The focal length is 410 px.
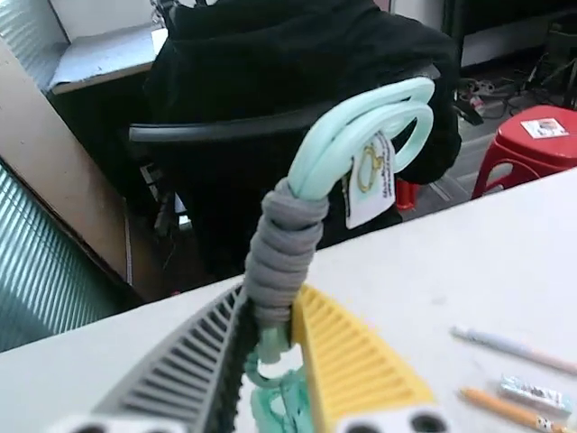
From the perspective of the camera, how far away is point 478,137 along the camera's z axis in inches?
79.57

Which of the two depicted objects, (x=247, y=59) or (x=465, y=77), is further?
(x=465, y=77)

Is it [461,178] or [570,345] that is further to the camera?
[461,178]

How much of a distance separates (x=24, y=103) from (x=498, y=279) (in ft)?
3.770

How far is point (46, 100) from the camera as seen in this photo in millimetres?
1204

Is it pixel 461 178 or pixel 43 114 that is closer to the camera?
pixel 43 114

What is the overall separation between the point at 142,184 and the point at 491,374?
149.8cm

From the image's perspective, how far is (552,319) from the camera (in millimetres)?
451

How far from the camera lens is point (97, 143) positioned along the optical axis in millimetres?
1481

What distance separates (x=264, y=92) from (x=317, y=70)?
8.9 centimetres

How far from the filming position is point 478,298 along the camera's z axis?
0.485m

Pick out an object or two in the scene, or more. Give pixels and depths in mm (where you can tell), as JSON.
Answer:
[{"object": "grey strap", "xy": [283, 244], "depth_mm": 118}, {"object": "small tag", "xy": [370, 177]}]

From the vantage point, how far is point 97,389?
0.474 m

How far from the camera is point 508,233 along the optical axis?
1.811 feet

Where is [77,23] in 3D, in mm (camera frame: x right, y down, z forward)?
(-862, -794, 1681)

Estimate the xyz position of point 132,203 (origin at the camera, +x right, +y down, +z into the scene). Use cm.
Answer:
(-61.3, -5.3, 161.2)

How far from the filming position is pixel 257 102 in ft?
2.135

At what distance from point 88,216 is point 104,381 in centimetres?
82.9
